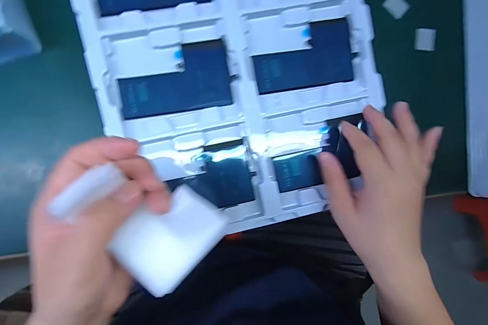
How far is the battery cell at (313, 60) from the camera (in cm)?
29.3
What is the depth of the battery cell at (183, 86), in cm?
27.8
